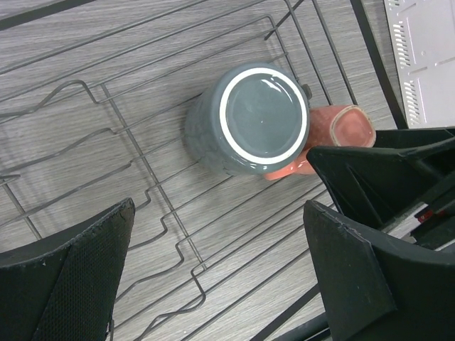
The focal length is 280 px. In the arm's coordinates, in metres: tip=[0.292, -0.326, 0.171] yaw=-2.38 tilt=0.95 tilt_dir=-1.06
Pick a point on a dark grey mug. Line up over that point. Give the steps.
Dark grey mug: at (247, 126)
Going straight down, the gripper lands at: (175, 194)
Offset right in the picture ≈ 0.033 m
Offset up in the picture ≈ 0.052 m
Picture right, in the arm's axes = (cos(yaw), sin(yaw)) = (cos(-2.38), sin(-2.38)) = (-0.724, -0.690)
Picture up, in the arm's axes = (-sin(yaw), cos(yaw)) = (0.690, -0.724)
Move = offset right * picture right + offset up * picture up = 0.033 * (-0.724, -0.690) + 0.052 * (0.690, -0.724) = (0.012, -0.060) m
Target = tip + move = (0.292, -0.326) + (0.012, -0.060) = (0.304, -0.386) m
Distance to move = sqrt(0.012^2 + (-0.060)^2) = 0.061 m
Lined up to begin with (within 0.02 m)? 0.061 >= 0.02, so no
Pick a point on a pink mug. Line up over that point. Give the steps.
Pink mug: at (340, 126)
Going straight down, the gripper lands at: (175, 194)
Offset right in the picture ≈ 0.113 m
Offset up in the picture ≈ 0.058 m
Picture right, in the arm's axes = (cos(yaw), sin(yaw)) = (cos(-2.38), sin(-2.38)) = (-0.724, -0.690)
Picture up, in the arm's axes = (-sin(yaw), cos(yaw)) = (0.690, -0.724)
Move = offset right * picture right + offset up * picture up = 0.113 * (-0.724, -0.690) + 0.058 * (0.690, -0.724) = (-0.042, -0.120) m
Target = tip + move = (0.292, -0.326) + (-0.042, -0.120) = (0.250, -0.446) m
Distance to move = sqrt((-0.042)^2 + (-0.120)^2) = 0.127 m
Lined up to begin with (within 0.02 m)? 0.127 >= 0.02, so no
